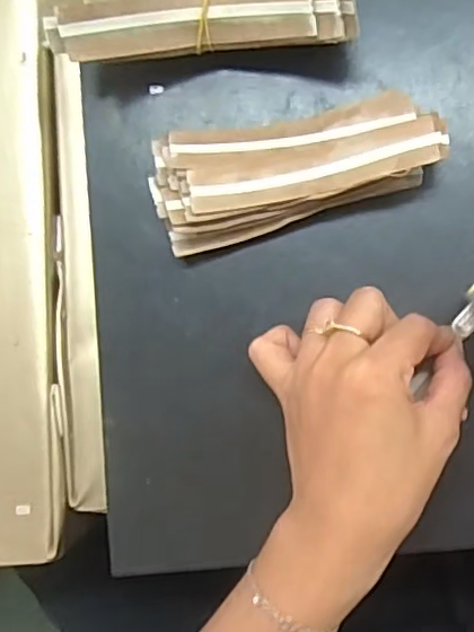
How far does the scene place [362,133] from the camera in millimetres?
313

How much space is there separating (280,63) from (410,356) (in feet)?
0.577

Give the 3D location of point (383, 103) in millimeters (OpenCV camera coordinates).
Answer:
(74, -106, 316)

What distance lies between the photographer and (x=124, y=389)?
352 mm

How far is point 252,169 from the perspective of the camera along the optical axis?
0.322 metres

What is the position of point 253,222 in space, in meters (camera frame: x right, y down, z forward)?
(0.010, -0.047, 0.332)

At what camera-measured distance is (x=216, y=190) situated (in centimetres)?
31.8

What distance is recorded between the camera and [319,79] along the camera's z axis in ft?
1.113

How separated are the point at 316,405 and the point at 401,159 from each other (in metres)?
0.124

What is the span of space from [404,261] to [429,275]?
0.015 metres

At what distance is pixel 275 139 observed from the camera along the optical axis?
328mm

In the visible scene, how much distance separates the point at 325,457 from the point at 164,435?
0.108m

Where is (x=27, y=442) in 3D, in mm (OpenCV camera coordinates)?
(-110, 69, 374)

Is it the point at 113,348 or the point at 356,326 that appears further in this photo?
the point at 113,348

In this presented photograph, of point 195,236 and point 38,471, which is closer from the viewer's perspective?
point 195,236

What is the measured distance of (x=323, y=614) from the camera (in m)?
0.272

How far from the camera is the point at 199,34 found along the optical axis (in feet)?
1.072

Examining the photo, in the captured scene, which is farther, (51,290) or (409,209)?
(51,290)

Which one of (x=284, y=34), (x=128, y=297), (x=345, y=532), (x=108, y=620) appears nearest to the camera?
(x=345, y=532)

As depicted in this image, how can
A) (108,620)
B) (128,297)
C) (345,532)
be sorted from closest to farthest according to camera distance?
1. (345,532)
2. (128,297)
3. (108,620)

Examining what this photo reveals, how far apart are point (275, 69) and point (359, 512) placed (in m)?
0.230

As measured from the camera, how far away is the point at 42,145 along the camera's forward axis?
38.9 centimetres

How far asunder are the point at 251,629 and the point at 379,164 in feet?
0.718
